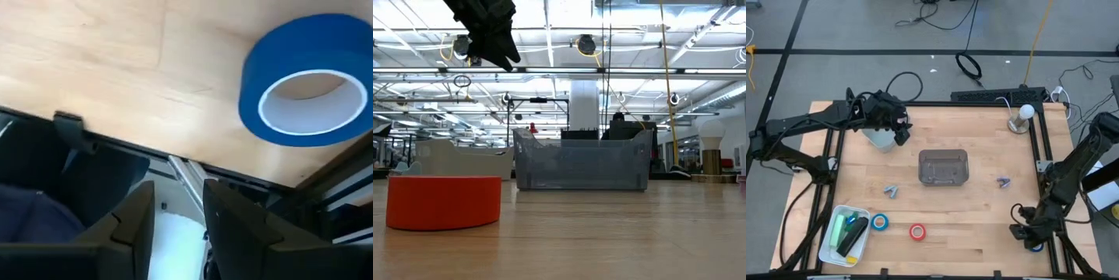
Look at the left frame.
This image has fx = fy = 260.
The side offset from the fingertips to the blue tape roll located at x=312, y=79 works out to 7.2 centimeters right.
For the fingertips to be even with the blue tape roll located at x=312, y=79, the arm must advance 4.1 centimeters.
